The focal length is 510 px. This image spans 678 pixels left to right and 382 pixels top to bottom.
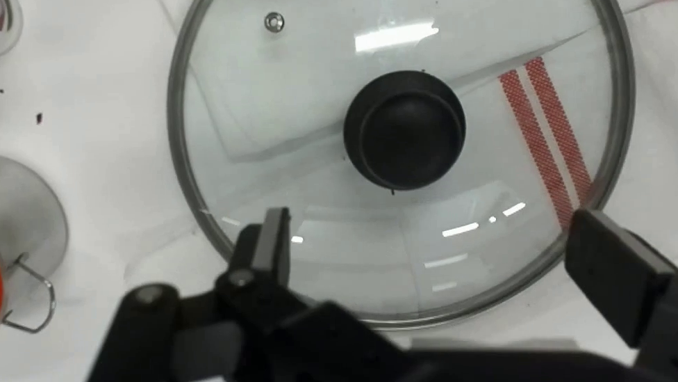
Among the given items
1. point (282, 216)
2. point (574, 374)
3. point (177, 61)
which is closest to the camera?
point (574, 374)

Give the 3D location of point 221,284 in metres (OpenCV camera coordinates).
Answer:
(-0.026, 0.021, 0.115)

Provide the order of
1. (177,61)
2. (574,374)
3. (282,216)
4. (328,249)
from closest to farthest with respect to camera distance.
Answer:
(574,374)
(282,216)
(177,61)
(328,249)

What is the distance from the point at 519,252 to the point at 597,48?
0.397ft

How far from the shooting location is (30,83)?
27.9 centimetres

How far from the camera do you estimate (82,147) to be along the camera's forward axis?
0.948 feet

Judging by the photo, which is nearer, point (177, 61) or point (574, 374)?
point (574, 374)

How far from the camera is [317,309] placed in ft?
0.324

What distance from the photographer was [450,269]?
1.005 ft

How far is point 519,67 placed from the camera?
27.5 cm

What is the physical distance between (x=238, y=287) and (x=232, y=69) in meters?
0.189

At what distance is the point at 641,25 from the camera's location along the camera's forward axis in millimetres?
268

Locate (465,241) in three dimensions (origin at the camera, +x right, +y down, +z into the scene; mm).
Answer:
(74, 30, 302)

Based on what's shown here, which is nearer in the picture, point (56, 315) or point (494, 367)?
point (494, 367)

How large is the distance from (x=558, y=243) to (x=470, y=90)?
0.346 feet

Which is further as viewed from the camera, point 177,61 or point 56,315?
point 56,315

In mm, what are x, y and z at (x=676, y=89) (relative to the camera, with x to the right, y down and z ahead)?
(184, -55, 278)

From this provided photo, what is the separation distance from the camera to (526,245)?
30.2 cm

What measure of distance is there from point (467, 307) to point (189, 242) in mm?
170

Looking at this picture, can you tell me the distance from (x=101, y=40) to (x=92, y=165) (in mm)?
71

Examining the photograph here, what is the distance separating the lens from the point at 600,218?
15.0 centimetres

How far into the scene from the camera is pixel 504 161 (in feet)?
0.948

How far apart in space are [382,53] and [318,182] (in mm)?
80
